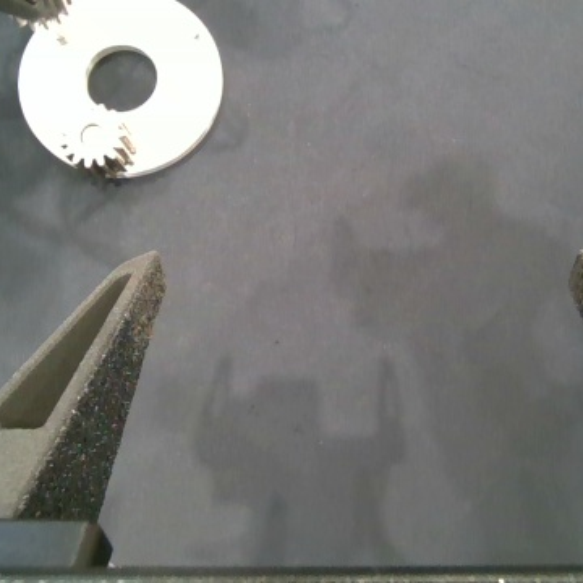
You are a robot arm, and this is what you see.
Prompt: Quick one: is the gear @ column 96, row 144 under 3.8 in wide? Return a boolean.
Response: true

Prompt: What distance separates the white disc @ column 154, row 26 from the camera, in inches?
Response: 14.4 in

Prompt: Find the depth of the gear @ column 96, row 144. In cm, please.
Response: 34.4 cm

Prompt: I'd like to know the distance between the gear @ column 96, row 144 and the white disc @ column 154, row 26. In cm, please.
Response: 9.6 cm

